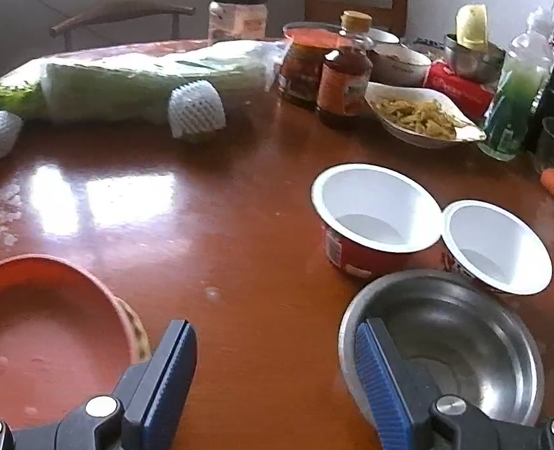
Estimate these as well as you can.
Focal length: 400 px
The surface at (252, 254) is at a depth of 33.2 centimeters.
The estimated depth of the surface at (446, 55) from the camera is 56.7 centimeters.
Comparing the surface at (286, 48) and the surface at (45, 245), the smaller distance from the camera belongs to the surface at (45, 245).
